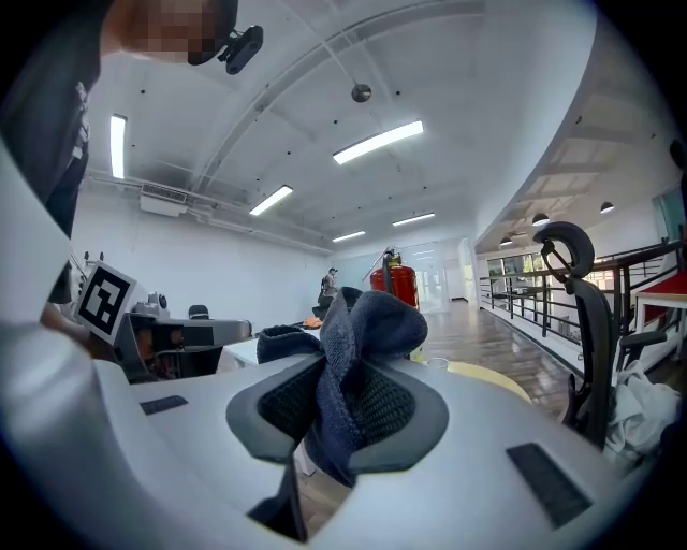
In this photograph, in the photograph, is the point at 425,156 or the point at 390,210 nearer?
the point at 425,156

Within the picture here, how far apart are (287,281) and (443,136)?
18.502ft

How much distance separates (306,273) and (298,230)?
1.589 meters

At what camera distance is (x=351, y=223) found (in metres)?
6.241

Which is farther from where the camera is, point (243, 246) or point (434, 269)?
point (434, 269)

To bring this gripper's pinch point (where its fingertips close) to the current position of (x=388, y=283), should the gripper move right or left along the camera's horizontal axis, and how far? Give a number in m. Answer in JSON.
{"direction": "right", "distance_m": 0.118}

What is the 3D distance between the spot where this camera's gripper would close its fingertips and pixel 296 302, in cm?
560.6

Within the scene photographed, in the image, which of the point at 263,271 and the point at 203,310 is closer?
the point at 203,310

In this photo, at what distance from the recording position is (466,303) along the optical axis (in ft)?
15.963

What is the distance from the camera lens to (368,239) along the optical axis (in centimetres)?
605.4

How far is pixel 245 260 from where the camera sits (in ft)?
13.507

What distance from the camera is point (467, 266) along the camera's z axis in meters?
4.604

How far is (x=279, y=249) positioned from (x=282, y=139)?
3387 millimetres

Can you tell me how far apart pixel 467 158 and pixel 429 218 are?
8.053 feet

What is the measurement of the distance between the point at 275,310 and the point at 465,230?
657.9 cm

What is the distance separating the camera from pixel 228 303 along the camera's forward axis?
3600mm

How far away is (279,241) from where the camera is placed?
16.547ft

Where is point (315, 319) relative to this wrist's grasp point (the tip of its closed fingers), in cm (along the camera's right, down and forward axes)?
(-22.0, 35.7, 129.6)

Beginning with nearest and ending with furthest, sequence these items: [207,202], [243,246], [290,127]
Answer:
[290,127]
[207,202]
[243,246]

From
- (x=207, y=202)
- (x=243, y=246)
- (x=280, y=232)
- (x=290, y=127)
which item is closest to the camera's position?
(x=290, y=127)

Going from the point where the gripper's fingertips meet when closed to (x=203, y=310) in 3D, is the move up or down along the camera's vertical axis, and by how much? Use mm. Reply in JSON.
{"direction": "down", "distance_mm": 816}

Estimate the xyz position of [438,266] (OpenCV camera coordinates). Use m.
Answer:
(3.291, -0.218, 4.976)

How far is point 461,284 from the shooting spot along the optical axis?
4754 millimetres

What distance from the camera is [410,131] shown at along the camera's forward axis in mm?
1506

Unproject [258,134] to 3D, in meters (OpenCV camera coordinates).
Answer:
(-1.397, -2.354, 2.080)

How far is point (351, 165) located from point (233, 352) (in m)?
3.878

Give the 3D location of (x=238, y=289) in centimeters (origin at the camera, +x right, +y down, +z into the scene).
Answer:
(-269.3, 42.6, 388.8)
